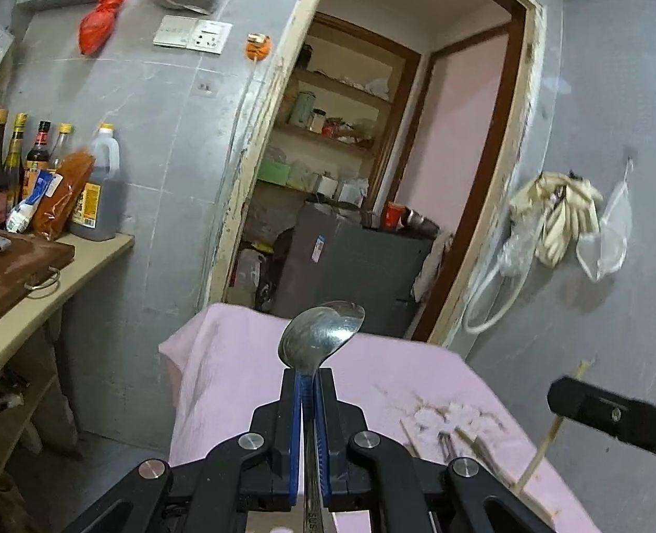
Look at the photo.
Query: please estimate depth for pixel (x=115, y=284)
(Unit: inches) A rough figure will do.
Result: Approximately 27 in
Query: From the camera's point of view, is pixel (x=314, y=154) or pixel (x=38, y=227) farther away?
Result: Pixel (x=314, y=154)
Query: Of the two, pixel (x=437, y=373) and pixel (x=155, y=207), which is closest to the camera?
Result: Pixel (x=437, y=373)
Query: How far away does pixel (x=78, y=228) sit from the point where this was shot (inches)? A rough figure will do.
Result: Approximately 21 in
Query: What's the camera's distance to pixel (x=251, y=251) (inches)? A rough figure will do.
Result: Approximately 70 in
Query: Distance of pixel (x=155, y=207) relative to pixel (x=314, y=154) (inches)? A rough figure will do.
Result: Approximately 60 in
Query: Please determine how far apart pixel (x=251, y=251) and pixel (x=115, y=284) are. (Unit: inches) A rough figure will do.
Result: Approximately 43 in
